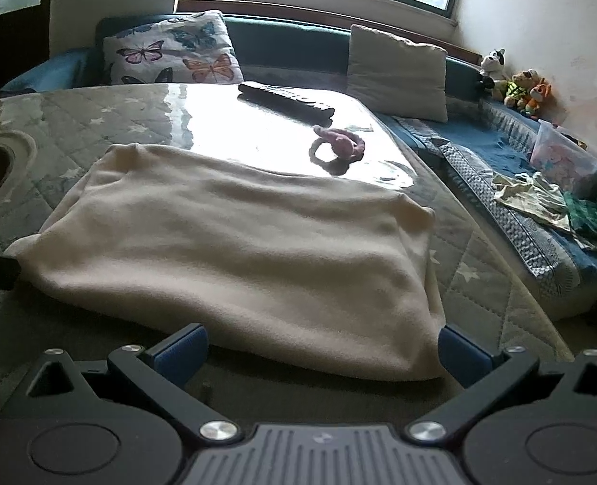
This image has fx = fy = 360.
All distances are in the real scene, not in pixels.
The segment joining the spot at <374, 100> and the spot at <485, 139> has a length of 2.0 feet.
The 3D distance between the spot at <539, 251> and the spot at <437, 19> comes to 7.3 feet.
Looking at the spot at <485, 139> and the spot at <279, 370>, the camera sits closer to the spot at <279, 370>.
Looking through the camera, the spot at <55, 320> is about 0.5 feet away.
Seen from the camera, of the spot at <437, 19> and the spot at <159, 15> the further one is the spot at <437, 19>.
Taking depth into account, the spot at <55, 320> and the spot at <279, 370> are 0.4 feet apart.
